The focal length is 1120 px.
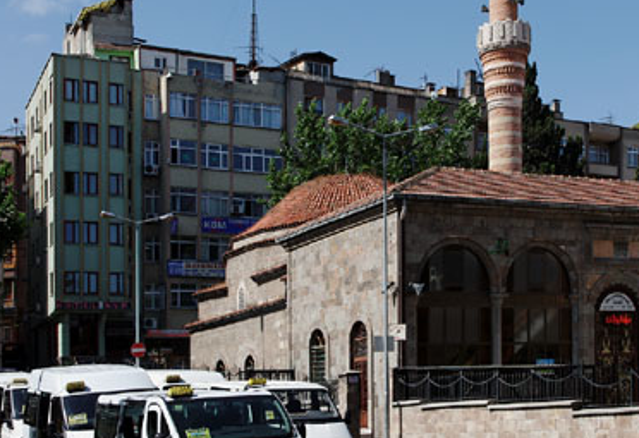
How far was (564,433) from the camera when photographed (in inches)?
939

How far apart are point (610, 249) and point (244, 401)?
76.0 ft

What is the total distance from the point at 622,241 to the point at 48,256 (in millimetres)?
40548

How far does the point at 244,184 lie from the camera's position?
7085cm

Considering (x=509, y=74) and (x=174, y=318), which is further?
(x=174, y=318)

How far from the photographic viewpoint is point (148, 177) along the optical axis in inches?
2696

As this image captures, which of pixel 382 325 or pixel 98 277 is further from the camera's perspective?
pixel 98 277

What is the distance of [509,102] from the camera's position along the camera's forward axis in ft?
156

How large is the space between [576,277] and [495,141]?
1357 centimetres

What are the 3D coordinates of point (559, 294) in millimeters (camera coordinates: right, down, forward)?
(7646, 2413, 35350)

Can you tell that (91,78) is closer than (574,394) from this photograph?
No

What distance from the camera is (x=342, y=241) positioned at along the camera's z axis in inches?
1459

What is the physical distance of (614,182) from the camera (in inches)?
1625

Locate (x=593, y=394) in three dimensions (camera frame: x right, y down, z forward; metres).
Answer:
(7.95, 5.08, 32.09)

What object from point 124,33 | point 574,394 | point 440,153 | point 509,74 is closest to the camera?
point 574,394

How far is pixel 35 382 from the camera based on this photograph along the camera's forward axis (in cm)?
2294

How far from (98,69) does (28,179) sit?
13.8 m

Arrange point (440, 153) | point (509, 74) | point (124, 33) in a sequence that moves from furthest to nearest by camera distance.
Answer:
point (124, 33)
point (440, 153)
point (509, 74)

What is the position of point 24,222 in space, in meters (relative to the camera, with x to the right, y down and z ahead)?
(-14.67, 0.17, 56.43)

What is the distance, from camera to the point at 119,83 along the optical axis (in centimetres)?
6696

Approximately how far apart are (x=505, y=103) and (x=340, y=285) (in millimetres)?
14510

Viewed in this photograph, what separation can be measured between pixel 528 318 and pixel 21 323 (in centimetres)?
5116

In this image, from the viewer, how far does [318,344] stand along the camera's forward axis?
39.3 metres
